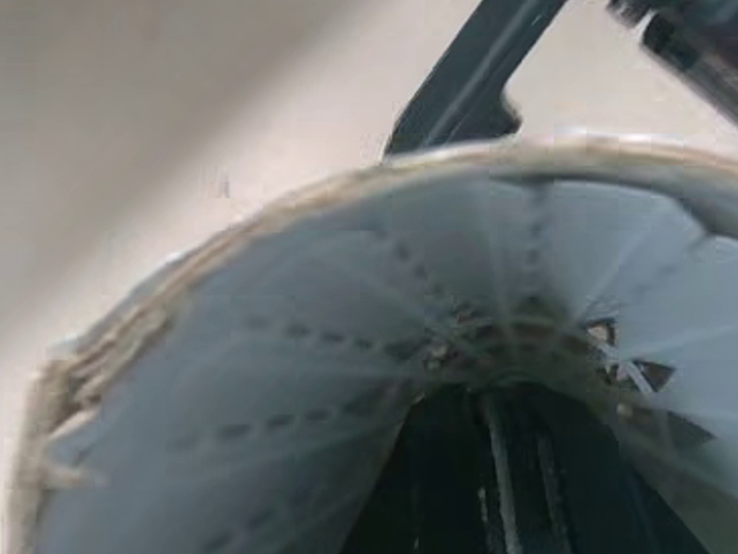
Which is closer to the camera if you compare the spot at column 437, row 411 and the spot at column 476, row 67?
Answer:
spot at column 437, row 411
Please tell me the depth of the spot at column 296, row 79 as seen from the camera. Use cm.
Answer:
20.3
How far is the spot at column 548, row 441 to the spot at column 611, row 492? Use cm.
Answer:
0.8
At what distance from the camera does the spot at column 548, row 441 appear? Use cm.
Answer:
7.2
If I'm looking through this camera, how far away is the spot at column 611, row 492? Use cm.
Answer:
6.6
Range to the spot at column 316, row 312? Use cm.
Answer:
6.7
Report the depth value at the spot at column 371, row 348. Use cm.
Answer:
7.9
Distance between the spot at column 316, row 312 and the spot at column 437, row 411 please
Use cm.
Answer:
2.0
